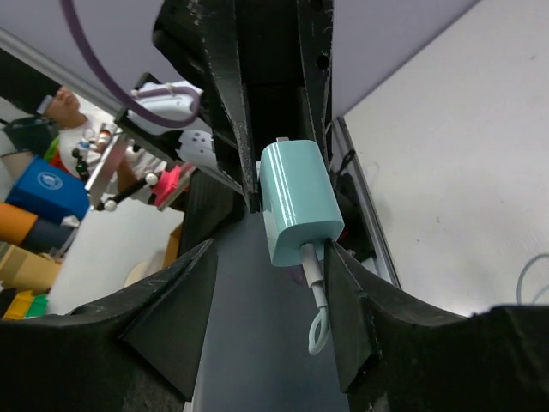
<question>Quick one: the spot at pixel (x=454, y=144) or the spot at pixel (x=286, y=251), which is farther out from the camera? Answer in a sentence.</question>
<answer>The spot at pixel (x=454, y=144), it's more distant.</answer>
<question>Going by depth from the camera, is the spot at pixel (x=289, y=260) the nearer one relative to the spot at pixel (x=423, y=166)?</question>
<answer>yes</answer>
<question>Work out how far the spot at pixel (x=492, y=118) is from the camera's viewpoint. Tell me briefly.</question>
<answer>Estimated at 49.7 cm.</answer>
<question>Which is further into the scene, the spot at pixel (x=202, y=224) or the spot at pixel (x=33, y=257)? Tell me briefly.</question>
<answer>Farther: the spot at pixel (x=33, y=257)</answer>
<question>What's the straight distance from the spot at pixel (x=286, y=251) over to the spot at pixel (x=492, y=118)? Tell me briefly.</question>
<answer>Roughly 49.6 cm in a straight line.</answer>
